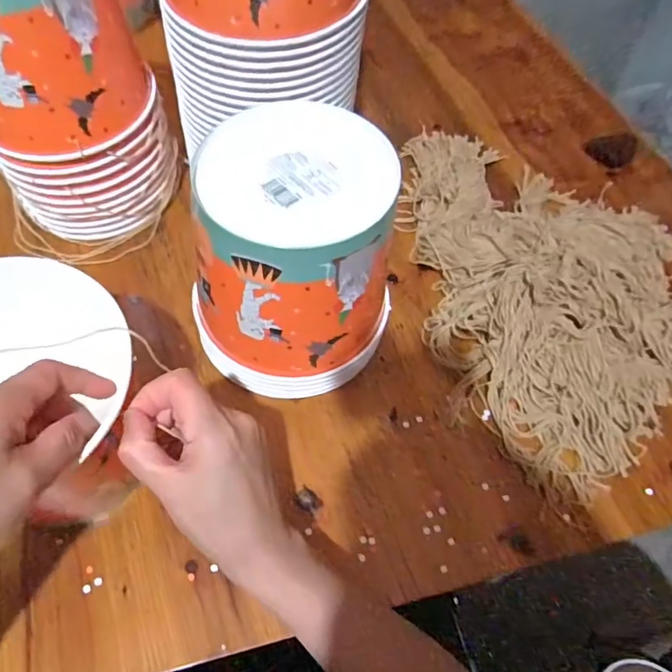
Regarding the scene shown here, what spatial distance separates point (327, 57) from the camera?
43.1cm

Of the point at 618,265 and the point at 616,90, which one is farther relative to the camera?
the point at 616,90

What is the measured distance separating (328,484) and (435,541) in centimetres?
8.7

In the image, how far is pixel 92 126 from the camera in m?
0.407

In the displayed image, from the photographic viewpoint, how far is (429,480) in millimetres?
403

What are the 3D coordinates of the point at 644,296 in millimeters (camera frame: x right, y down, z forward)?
(261, -30, 489)

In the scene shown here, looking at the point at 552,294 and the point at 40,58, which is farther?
the point at 552,294

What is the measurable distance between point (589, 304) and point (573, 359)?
5.3cm

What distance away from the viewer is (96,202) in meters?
0.458

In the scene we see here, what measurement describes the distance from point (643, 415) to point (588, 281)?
11.6cm

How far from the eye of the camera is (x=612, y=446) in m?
0.423

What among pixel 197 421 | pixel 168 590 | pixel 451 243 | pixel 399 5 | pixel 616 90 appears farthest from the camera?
pixel 616 90

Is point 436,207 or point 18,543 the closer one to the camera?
point 18,543

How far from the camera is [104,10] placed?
379mm

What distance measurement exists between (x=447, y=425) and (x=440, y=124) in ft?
1.177

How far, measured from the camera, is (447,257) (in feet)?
1.603

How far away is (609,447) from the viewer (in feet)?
1.387

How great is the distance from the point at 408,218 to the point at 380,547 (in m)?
0.317

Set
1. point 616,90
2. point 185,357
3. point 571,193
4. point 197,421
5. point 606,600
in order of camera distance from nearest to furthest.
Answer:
point 197,421 → point 185,357 → point 571,193 → point 606,600 → point 616,90

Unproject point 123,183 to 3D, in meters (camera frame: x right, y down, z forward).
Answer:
(-0.199, -0.139, 0.463)

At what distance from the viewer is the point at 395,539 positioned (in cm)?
37.5

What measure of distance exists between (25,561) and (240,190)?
306mm

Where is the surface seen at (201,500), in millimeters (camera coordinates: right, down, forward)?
(-73, 89, 261)
